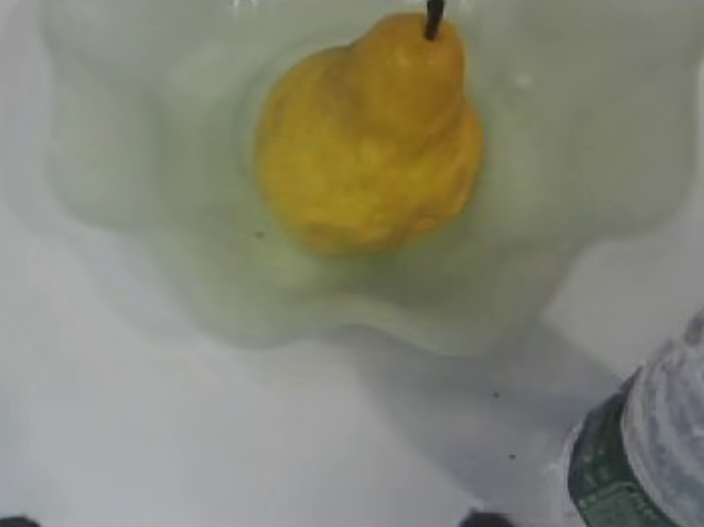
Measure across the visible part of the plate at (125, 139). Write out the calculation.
Actual size ~ 20.6 cm
Edge pixels: (51, 116), (696, 116)
Size in the image = 696 - 51 = 645 px
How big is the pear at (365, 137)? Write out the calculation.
Actual size ~ 7.2 cm
Edge pixels: (255, 165), (475, 111)
Size in the image = sqrt((475 - 255)**2 + (165 - 111)**2) = 227 px
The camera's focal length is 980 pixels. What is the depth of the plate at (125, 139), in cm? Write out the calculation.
Distance = focal length * actual size / size in the image = 980 * 20.6 / 645 = 31.3 cm
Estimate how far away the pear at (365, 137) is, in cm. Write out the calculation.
Distance = focal length * actual size / size in the image = 980 * 7.2 / 227 = 31.1 cm
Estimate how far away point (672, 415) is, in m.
0.22
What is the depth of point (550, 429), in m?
0.33
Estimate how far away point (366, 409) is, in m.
0.33
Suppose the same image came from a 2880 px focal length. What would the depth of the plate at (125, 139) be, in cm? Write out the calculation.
Distance = focal length * actual size / size in the image = 2880 * 20.6 / 645 = 92.0 cm
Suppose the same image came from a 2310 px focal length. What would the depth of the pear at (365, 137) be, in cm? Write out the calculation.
Distance = focal length * actual size / size in the image = 2310 * 7.2 / 227 = 73.3 cm
